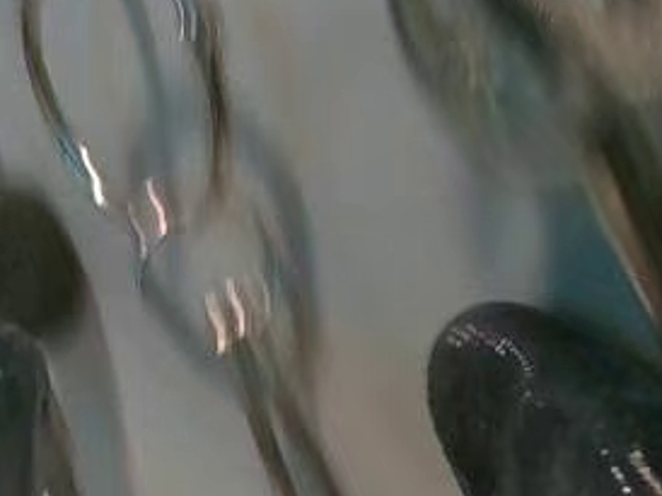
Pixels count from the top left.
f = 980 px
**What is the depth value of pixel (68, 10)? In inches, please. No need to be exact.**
5 inches

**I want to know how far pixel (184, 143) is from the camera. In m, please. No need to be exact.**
0.12 meters

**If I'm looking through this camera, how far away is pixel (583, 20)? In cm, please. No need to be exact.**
8 centimeters

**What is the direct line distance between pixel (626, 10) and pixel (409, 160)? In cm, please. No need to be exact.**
3 centimeters

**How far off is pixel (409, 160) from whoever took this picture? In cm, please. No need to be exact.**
10 centimeters

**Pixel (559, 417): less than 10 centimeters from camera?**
yep

